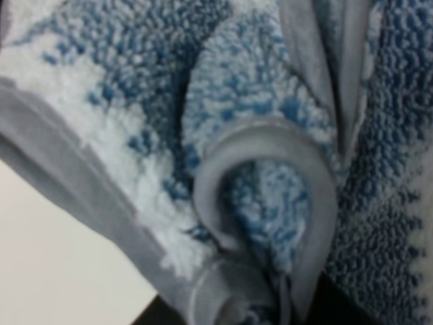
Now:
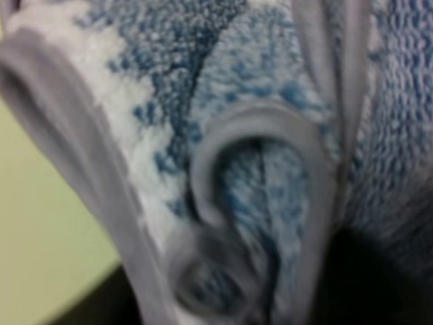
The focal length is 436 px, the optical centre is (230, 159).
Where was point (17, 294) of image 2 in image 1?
out of view
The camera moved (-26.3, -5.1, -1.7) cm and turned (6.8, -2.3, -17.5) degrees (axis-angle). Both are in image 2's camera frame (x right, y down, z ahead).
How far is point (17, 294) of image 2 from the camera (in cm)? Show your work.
In image 1: out of view, so can't triangulate
Depth by eye ≈ 20.0 cm
